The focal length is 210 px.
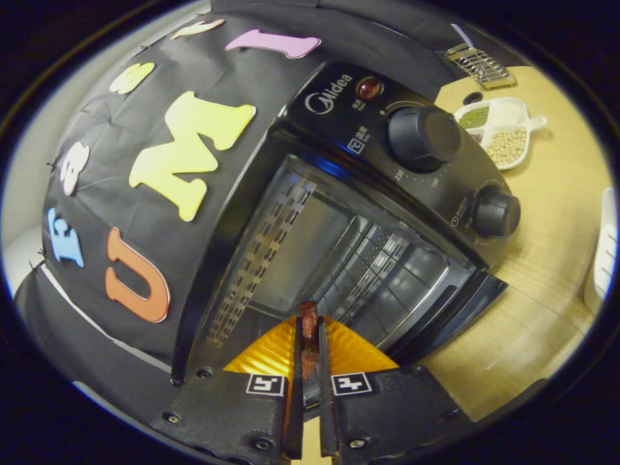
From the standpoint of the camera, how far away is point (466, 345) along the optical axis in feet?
0.350

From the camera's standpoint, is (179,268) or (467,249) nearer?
(467,249)

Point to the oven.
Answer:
(344,213)

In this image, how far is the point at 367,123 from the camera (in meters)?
0.076

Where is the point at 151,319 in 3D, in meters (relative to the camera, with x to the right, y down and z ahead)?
(-0.516, 0.320, 0.462)

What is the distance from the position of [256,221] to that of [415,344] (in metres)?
0.163

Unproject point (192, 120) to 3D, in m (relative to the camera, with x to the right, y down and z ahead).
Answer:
(-0.312, -0.344, 0.406)

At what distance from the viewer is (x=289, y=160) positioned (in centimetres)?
8.9

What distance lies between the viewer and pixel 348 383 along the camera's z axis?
0.194 ft

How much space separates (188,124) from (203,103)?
0.083 meters

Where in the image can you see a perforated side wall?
(260, 252)

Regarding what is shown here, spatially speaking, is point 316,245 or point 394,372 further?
point 316,245

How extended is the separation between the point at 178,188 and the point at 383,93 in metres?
0.513

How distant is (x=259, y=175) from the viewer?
0.087 m

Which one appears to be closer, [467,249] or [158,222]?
[467,249]

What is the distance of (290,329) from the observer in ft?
0.388

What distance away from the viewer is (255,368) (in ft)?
0.245

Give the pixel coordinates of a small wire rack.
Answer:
(480, 64)

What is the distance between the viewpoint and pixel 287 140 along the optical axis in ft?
0.273

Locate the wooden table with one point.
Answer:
[544,271]

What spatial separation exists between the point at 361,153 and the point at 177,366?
232 mm

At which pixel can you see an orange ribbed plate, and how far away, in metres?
(273, 354), 0.089 metres
